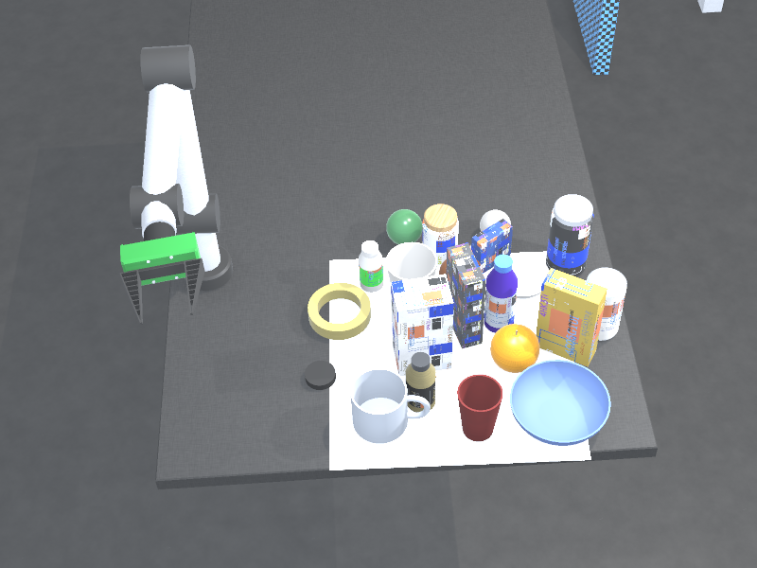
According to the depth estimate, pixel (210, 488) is 2.81m from the camera.
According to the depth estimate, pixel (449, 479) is 2.81m from the camera.
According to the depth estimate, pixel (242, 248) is 2.18m from the camera.
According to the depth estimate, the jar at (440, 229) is 2.06m from the camera.
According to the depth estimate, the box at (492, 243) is 2.08m from the camera.
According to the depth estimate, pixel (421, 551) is 2.69m from the camera.
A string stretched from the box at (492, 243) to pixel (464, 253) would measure 0.16m.
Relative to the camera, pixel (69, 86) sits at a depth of 3.79m.
